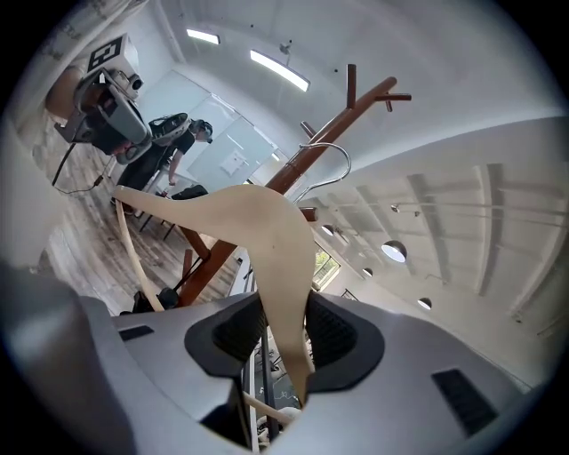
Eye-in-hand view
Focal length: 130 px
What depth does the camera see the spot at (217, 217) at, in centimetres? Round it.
Roughly 10 centimetres from the viewpoint.
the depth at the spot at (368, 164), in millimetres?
1161 millimetres or so.
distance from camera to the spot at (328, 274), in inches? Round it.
I'd estimate 274 inches.
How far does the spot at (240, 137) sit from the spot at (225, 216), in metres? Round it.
I get 3.24 metres.
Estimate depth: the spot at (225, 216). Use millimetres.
I'd say 99 millimetres.
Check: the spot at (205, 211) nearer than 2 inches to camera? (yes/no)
no
